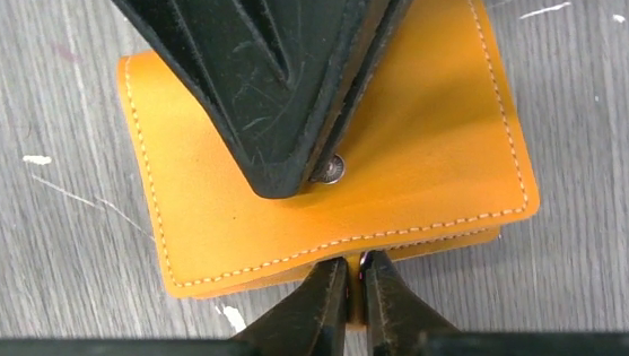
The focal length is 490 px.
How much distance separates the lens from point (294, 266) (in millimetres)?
129

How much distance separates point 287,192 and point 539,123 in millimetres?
91

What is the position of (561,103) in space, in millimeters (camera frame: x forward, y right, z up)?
(156, 82, 25)

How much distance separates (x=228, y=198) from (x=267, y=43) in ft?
0.167

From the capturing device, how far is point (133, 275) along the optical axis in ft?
0.556

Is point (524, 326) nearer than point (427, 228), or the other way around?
point (427, 228)

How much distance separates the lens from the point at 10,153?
166mm

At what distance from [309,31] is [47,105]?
0.357ft

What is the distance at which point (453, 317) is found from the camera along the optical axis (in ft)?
0.545

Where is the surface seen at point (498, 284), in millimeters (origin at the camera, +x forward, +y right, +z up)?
(164, 65, -37)

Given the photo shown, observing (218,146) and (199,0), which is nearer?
(199,0)

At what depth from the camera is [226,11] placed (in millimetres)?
99

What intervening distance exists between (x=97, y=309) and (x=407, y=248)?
4.22 inches

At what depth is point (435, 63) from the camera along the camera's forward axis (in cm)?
12.9

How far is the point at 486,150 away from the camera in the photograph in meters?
0.123

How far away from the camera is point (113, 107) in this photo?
16.3cm

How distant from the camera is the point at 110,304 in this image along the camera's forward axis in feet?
0.561

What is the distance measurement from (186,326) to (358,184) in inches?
3.35

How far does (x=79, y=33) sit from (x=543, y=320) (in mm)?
181

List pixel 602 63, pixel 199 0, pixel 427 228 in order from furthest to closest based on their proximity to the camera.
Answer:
pixel 602 63 → pixel 427 228 → pixel 199 0

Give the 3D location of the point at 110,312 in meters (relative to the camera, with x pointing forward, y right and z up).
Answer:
(0.171, -0.069, -0.046)

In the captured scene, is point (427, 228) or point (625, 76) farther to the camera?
point (625, 76)

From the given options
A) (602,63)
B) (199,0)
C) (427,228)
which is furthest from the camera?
(602,63)
